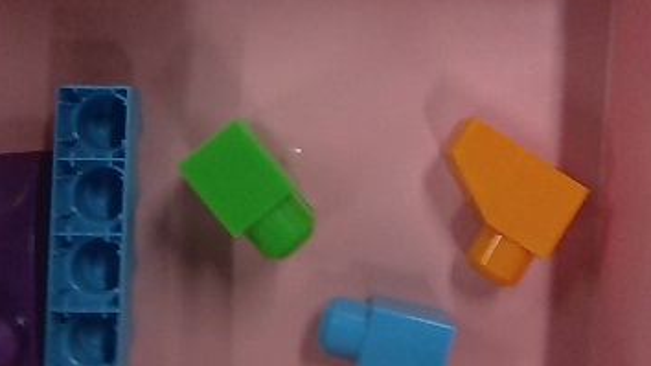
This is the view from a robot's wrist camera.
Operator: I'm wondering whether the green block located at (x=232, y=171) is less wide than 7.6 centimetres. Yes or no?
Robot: Yes
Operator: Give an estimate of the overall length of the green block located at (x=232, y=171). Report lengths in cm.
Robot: In real life, the green block located at (x=232, y=171) is about 5.9 centimetres long.
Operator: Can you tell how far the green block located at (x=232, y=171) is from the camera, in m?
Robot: The green block located at (x=232, y=171) is at a depth of 0.364 metres.
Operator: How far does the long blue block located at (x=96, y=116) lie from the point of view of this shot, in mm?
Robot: In camera coordinates, the long blue block located at (x=96, y=116) has a depth of 378 millimetres.
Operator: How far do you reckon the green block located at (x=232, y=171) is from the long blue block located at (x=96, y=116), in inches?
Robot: The estimated distance from the long blue block located at (x=96, y=116) to the green block located at (x=232, y=171) is 2.7 inches.
